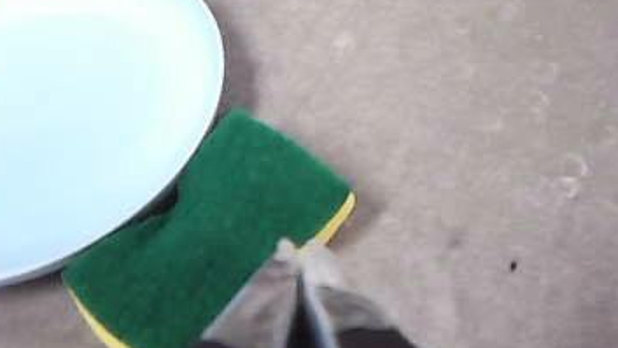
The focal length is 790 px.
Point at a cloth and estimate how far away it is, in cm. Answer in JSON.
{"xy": [209, 226], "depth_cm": 29.9}
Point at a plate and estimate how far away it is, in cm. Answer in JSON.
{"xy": [9, 111], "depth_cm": 38.3}
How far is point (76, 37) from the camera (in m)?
0.410
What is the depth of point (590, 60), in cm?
37.1
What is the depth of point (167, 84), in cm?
38.1
